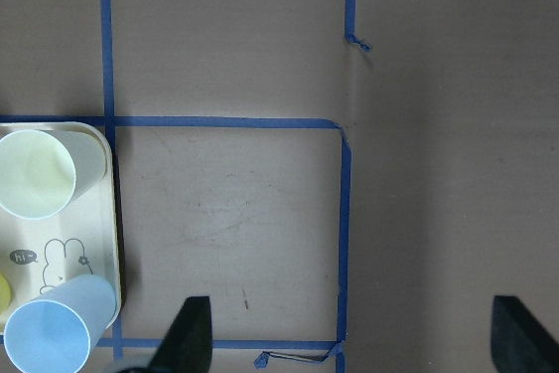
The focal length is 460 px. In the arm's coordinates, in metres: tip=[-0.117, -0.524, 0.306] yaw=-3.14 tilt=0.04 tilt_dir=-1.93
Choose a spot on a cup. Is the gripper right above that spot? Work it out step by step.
Cup: at (54, 331)
Going straight down, the gripper lands at: (330, 173)
Gap right in the image ≈ -0.277 m
Gap up in the image ≈ -0.149 m
Image right, in the arm's axes = (cos(yaw), sin(yaw)) = (cos(-3.14), sin(-3.14)) = (-1.000, -0.002)
Image up, in the arm's axes = (-sin(yaw), cos(yaw)) = (0.002, -1.000)
Move = gap right × image right + gap up × image up = -0.277 × (-1.000, -0.002) + (-0.149) × (0.002, -1.000) = (0.277, 0.150) m
Goal = tip + move = (-0.117, -0.524) + (0.277, 0.150) = (0.160, -0.374) m
Distance to move = √(0.277² + 0.150²) = 0.315 m
Lined up (within 0.02 m)? 0.315 ≥ 0.02, so no
